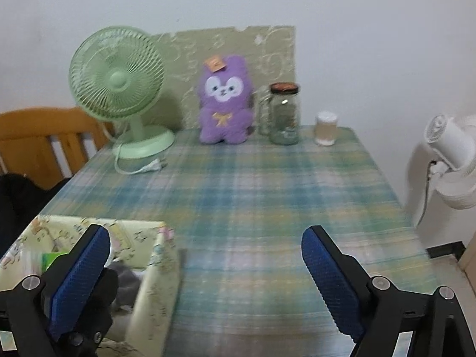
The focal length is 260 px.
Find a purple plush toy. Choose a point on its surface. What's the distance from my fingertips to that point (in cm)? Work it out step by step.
Where the fingertips would meet: at (207, 228), depth: about 12.9 cm
Purple plush toy: at (224, 91), depth: about 62.0 cm
Ahead = object depth - fingertip depth = 62.0 - 12.9 = 49.1 cm
Right of the fingertips: about 4.6 cm
Down from the fingertips: about -19.4 cm
Distance = sqrt(ahead^2 + right^2 + down^2) = sqrt(49.1^2 + 4.6^2 + (-19.4)^2) = 53.0 cm
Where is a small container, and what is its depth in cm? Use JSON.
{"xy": [326, 120], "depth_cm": 57.3}
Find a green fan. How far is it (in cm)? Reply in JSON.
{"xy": [116, 68], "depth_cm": 50.0}
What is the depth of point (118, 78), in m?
0.505
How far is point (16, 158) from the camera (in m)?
0.936
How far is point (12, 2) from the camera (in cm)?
62.8
